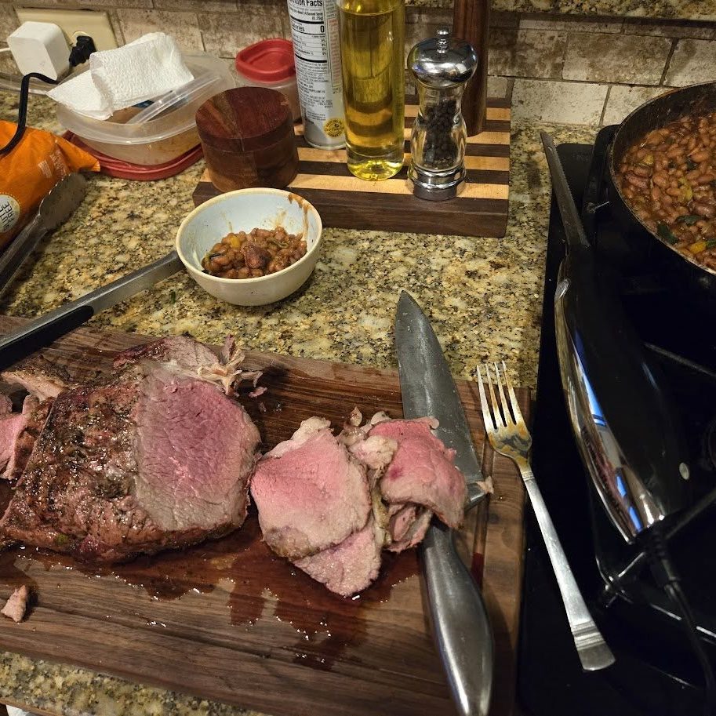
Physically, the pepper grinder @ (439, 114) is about 0.135 m in length.
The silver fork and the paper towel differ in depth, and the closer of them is the silver fork.
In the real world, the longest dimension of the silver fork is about 0.200 m.
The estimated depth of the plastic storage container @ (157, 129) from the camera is 0.822 m.
